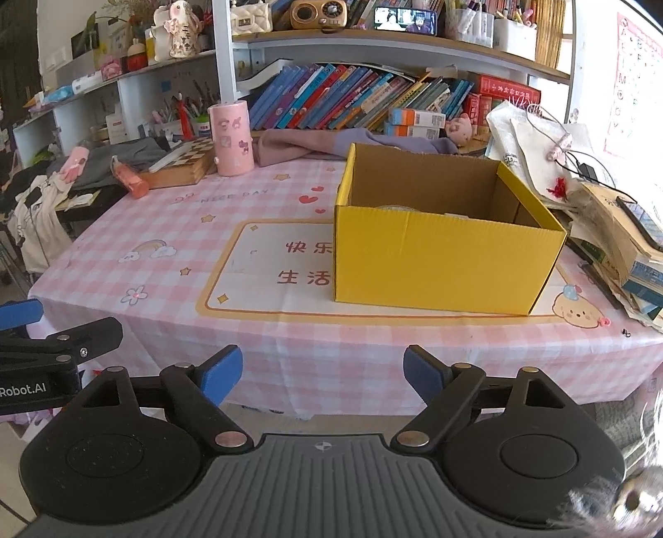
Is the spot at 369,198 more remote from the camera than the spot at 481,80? No.
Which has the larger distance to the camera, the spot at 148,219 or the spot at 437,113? The spot at 437,113.
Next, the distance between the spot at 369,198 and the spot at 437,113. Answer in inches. ~16.7 inches.
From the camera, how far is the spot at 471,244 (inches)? ~10.2 inches.
